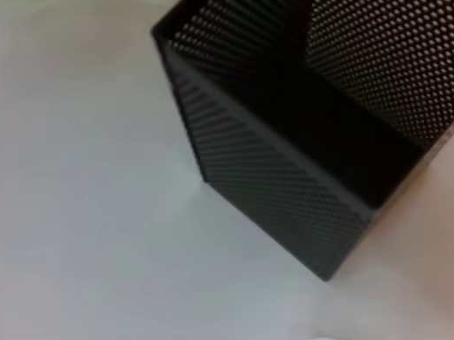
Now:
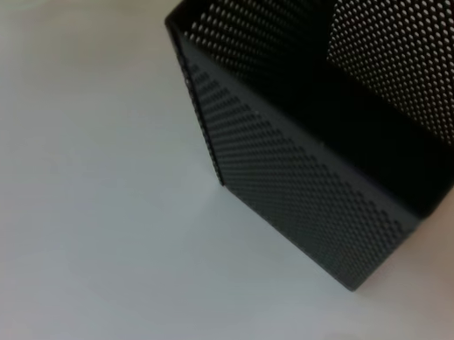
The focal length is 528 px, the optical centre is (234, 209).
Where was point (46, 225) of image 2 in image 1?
[36, 218]
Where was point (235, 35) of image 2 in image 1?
[216, 42]
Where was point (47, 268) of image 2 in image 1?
[37, 259]
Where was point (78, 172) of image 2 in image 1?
[67, 168]
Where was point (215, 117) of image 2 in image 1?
[197, 118]
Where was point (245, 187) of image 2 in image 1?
[225, 183]
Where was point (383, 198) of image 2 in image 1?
[343, 192]
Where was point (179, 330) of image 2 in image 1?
[163, 318]
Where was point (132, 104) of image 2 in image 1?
[119, 104]
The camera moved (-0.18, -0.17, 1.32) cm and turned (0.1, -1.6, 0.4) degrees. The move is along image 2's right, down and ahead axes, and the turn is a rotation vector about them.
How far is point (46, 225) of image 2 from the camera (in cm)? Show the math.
Same point in image 1: (36, 218)
Lens distortion: small
With the camera's turn undone = (36, 218) rotated by (-0.1, 1.6, -0.4) degrees = (53, 220)
Shift in x = 53 - 46 = 7 px, too small to triangulate
Depth ~ 22.2 cm
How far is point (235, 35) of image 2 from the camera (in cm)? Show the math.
Same point in image 1: (216, 42)
Lens distortion: small
With the camera's turn undone = (216, 42) rotated by (-0.1, 1.6, -0.4) degrees = (230, 43)
Shift in y = 43 - 35 = 8 px, too small to triangulate
Depth ~ 14.8 cm
